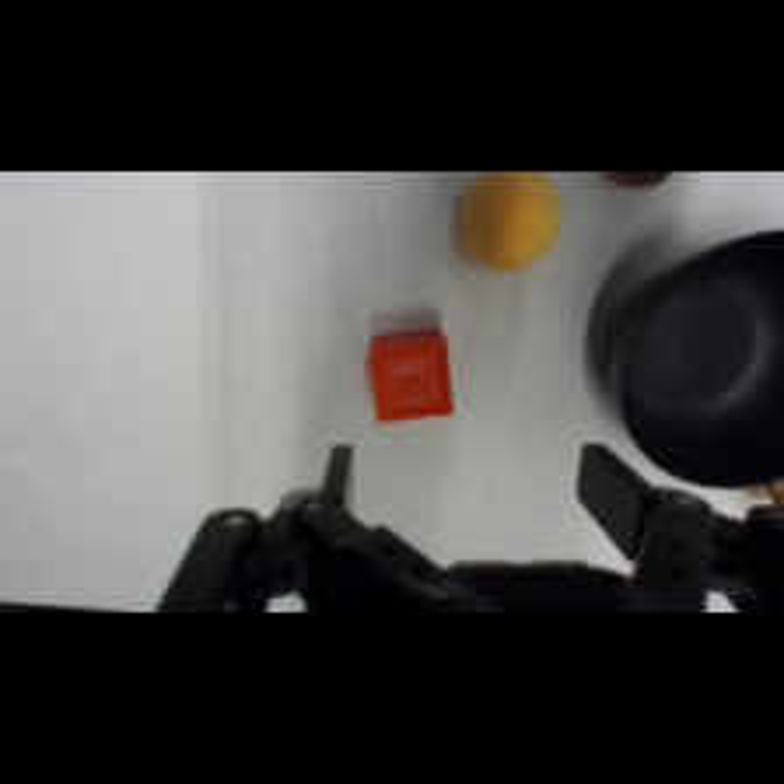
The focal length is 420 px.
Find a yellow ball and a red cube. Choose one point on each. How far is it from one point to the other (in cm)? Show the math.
Yellow ball: pixel (509, 218), depth ≈ 26.1 cm
Red cube: pixel (411, 376), depth ≈ 29.6 cm
Difference across the image ≈ 11.2 cm
Depth difference = 29.6 − 26.1 = 3.5 cm
Total distance = √(difference across the image² + depth difference²) = √(11.2² + 3.5²) = 11.7 cm
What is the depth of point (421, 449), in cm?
36.8
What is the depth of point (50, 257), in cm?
32.9
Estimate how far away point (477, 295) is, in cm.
33.0
